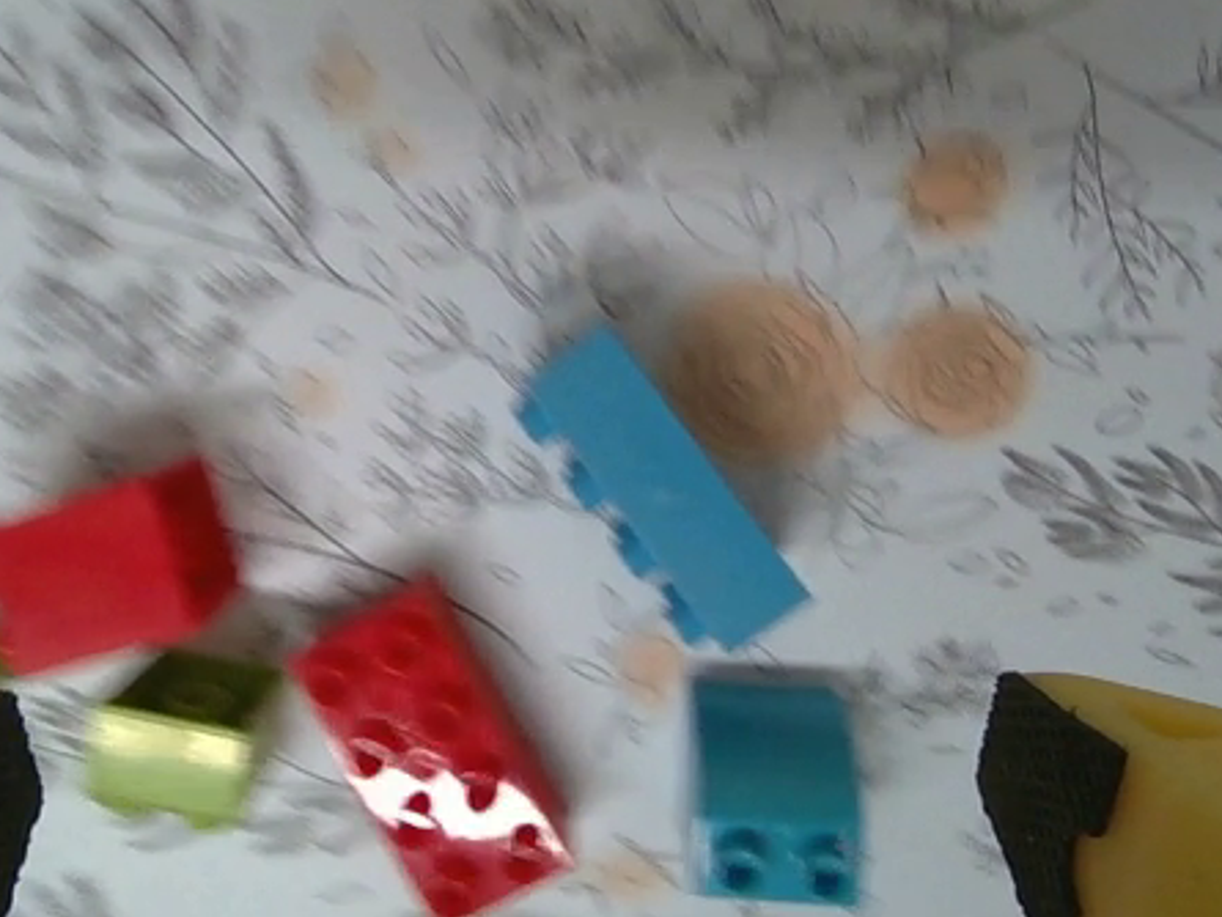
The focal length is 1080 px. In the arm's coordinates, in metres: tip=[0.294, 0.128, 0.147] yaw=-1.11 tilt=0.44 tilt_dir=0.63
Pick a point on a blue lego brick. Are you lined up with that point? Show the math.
Blue lego brick: at (690, 542)
Where the gripper would land: (548, 484)
Error right in the image: about 0.027 m
Error up in the image: about -0.007 m
Image right, in the arm's axes = (cos(yaw), sin(yaw)) = (cos(-1.11), sin(-1.11)) = (0.445, -0.896)
Image up, in the arm's axes = (-sin(yaw), cos(yaw)) = (0.896, 0.445)
Move = error right * image right + error up * image up = 0.027 * (0.445, -0.896) + (-0.007) * (0.896, 0.445) = (0.006, -0.027) m
Goal = tip + move = (0.294, 0.128) + (0.006, -0.027) = (0.300, 0.101) m
Length of the move = sqrt(0.006^2 + (-0.027)^2) = 0.028 m
Lined up (within 0.02 m)? 0.028 >= 0.02, so no
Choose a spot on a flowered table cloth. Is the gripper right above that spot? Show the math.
Flowered table cloth: at (341, 50)
Where the gripper would land: (548, 484)
Error right in the image: about -0.042 m
Error up in the image: about 0.092 m
Image right, in the arm's axes = (cos(yaw), sin(yaw)) = (cos(-1.11), sin(-1.11)) = (0.445, -0.896)
Image up, in the arm's axes = (-sin(yaw), cos(yaw)) = (0.896, 0.445)
Move = error right * image right + error up * image up = -0.042 * (0.445, -0.896) + 0.092 * (0.896, 0.445) = (0.064, 0.079) m
Goal = tip + move = (0.294, 0.128) + (0.064, 0.079) = (0.358, 0.207) m
Length of the move = sqrt(0.064^2 + 0.079^2) = 0.102 m
Lined up (within 0.02 m)? 0.102 >= 0.02, so no
